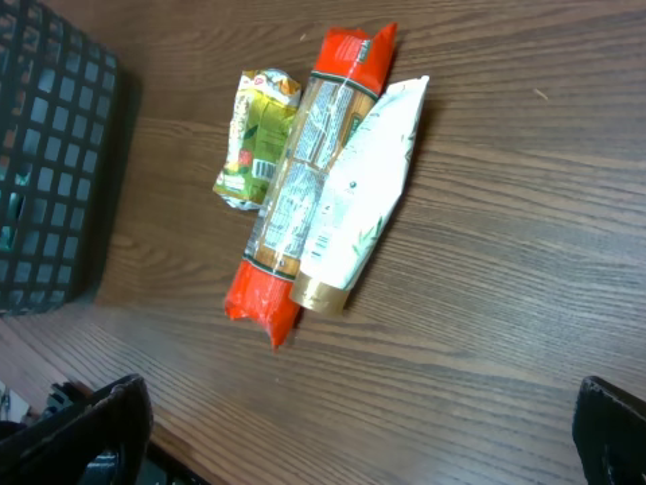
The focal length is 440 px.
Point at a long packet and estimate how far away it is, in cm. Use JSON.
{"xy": [351, 69], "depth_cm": 38.5}
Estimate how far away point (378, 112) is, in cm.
37.3
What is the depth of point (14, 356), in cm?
65.3
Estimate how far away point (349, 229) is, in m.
0.359
